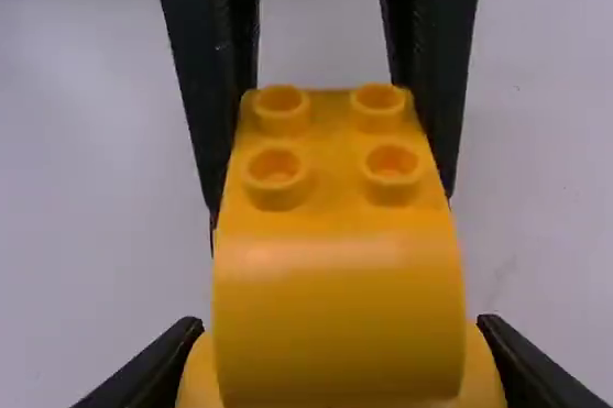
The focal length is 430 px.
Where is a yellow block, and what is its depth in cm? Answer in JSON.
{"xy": [338, 293], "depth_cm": 5.3}
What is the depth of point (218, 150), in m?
0.069
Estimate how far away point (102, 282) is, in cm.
12.4
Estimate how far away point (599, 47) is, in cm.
21.6
